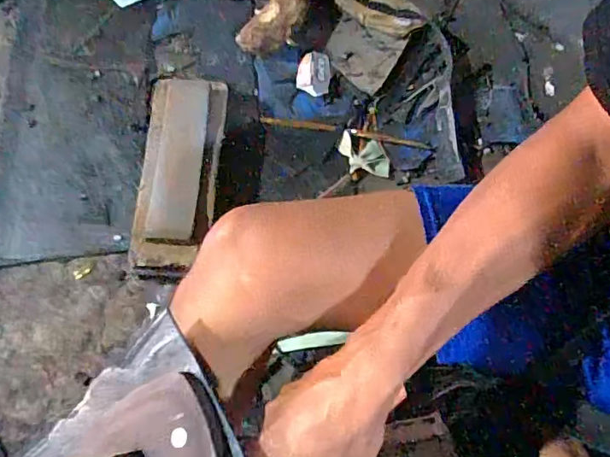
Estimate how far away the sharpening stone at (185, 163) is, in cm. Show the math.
Edges: (194, 78), (165, 273)
Actual size ≈ 23.4 cm
Apparent size = √((194 − 165)² + (273 − 78)²) = 197 px
Focal length ≈ 510 px
Depth = focal length × actual size / apparent size = 510 × 23.4 / 197 = 60.6 cm
